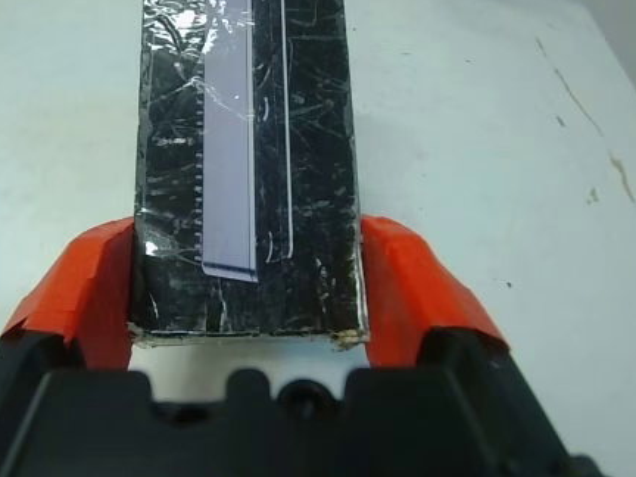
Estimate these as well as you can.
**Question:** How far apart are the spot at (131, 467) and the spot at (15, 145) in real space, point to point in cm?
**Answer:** 15.8 centimeters

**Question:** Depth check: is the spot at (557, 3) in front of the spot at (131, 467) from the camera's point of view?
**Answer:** nope

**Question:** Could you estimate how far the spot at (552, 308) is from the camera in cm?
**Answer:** 18.6 centimeters

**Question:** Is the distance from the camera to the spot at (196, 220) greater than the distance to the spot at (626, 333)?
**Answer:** nope

